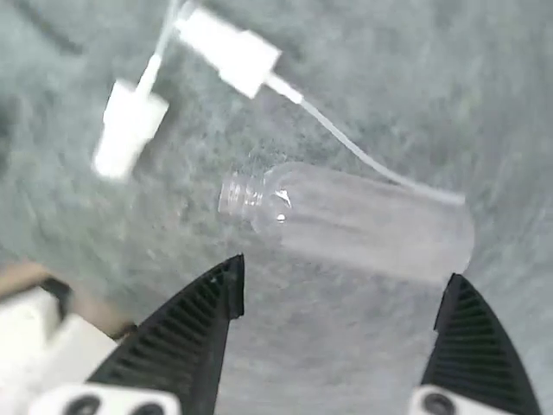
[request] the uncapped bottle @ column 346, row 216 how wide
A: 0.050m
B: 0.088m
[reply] A
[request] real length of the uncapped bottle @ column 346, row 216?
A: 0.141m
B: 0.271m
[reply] A
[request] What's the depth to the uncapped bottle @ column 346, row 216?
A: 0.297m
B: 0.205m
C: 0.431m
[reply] B
